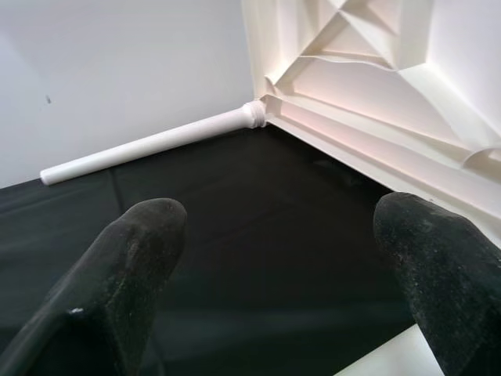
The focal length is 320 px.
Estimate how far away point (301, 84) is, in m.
0.447
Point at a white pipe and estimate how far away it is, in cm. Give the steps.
Position in the image: (249, 117)
Edges: (40, 173), (265, 111)
Apparent size = √((265 - 40)² + (173 - 111)²) = 233 px
Real size ≈ 39.0 cm
Distance = focal length · real size / apparent size = 320 · 39.0 / 233 = 53.6 cm
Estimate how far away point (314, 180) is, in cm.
43.8
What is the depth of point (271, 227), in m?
0.349
